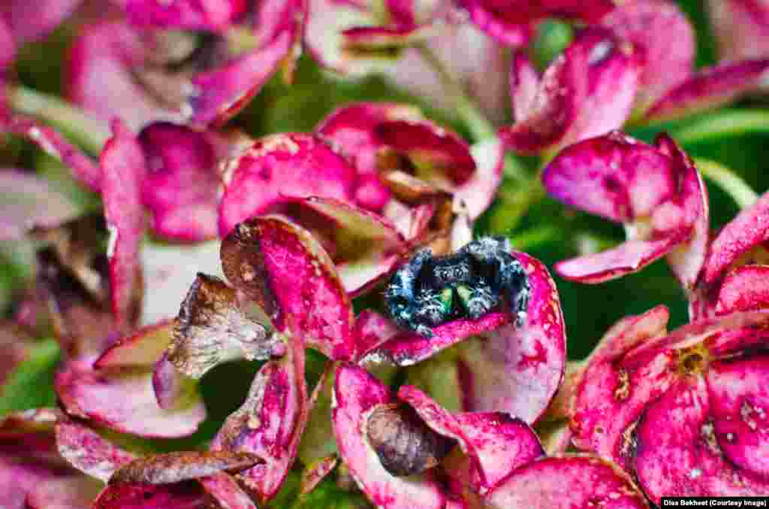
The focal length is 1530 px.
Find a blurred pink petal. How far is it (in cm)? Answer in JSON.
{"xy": [122, 213], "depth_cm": 13.3}
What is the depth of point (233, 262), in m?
0.120
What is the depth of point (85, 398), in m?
0.128
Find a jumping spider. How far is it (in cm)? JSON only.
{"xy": [457, 285], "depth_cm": 11.7}
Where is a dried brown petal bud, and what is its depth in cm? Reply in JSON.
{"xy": [183, 466], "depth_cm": 11.1}
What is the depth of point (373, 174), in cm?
13.5
